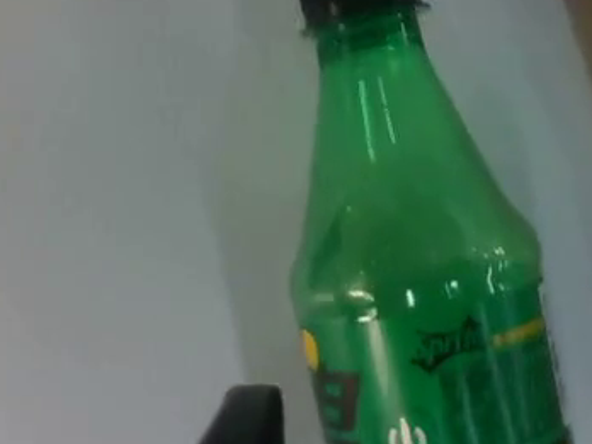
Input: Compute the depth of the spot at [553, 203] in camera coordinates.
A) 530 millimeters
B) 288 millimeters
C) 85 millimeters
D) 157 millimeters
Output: B)
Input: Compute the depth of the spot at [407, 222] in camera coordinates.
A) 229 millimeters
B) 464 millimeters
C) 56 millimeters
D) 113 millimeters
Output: A)
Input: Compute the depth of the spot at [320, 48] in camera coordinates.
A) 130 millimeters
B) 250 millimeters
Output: B)
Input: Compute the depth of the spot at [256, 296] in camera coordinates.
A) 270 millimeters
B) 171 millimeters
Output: A)
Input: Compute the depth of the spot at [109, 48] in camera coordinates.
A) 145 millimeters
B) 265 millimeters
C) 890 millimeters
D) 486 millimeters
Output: B)
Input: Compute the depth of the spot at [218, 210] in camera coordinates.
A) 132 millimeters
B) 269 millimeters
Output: B)
